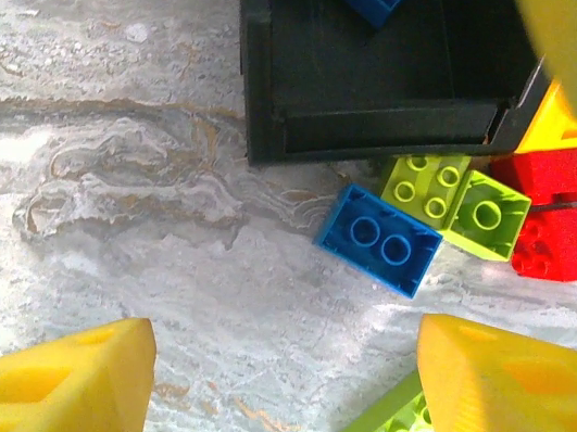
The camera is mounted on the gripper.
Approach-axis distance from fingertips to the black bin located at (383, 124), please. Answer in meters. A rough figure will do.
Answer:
around 0.10 m
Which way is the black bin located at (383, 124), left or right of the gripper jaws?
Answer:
right
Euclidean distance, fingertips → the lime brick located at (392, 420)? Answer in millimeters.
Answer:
around 122 mm
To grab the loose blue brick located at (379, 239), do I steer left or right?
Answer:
right
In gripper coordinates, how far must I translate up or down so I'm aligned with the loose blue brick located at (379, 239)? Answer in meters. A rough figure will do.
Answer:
0.04 m down
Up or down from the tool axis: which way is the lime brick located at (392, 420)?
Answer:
down
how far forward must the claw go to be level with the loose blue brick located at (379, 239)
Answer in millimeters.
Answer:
around 95 mm
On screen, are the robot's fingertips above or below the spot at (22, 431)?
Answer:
above
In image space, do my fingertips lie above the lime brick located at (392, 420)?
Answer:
yes
